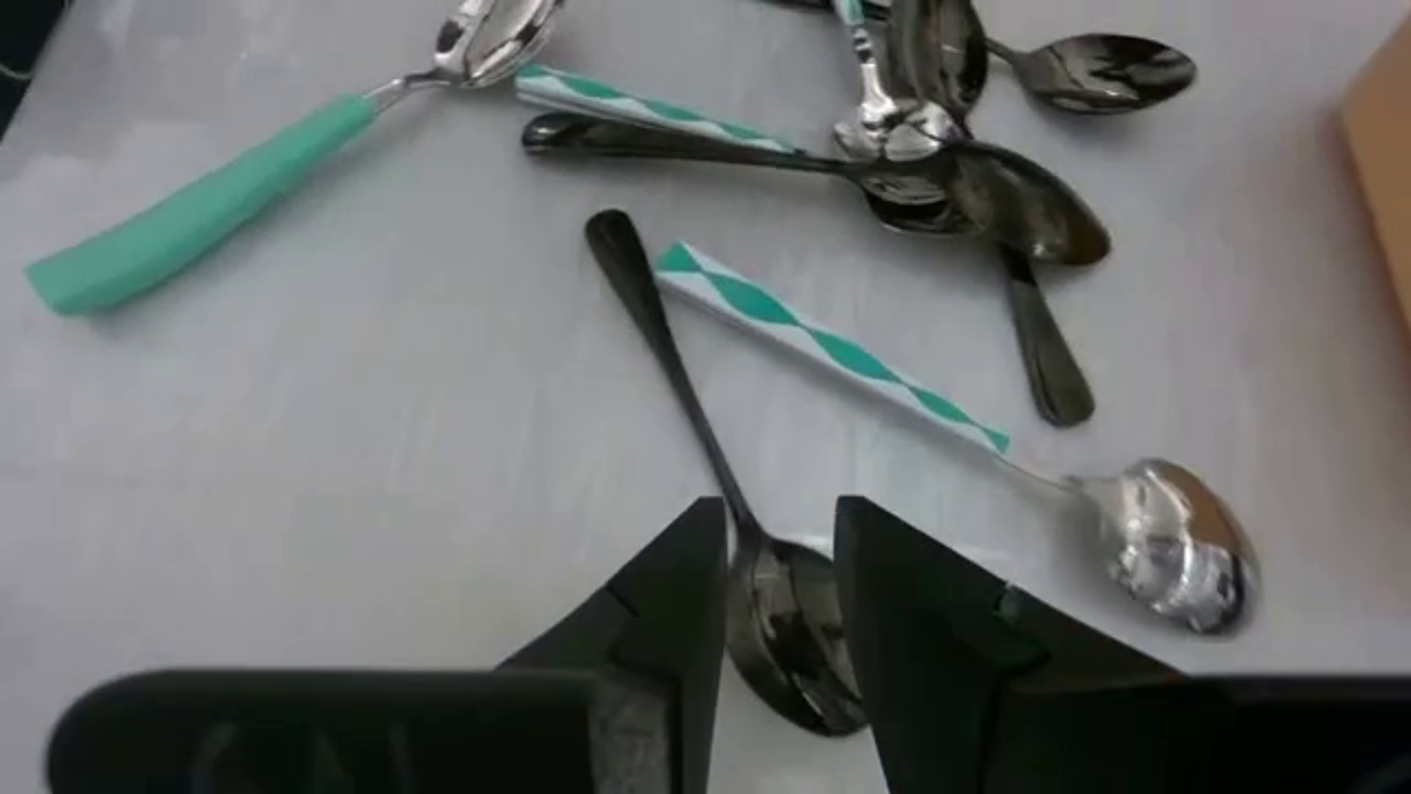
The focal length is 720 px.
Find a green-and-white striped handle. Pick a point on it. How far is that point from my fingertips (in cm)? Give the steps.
Where the fingertips would meet: at (779, 521), depth ≈ 10.9 cm
Green-and-white striped handle: at (556, 89), depth ≈ 23.9 cm
Forward = object depth - fingertip depth = 23.9 - 10.9 = 13.0 cm
Right of the fingertips ≈ -6.2 cm
Down from the fingertips ≈ -12.3 cm
Total distance = √(forward² + right² + down²) = √(13.0² + (-6.2)² + (-12.3)²) = 18.9 cm
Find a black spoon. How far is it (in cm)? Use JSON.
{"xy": [785, 647], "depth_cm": 17.5}
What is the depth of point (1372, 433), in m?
0.213
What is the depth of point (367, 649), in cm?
18.7
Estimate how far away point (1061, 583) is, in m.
0.196
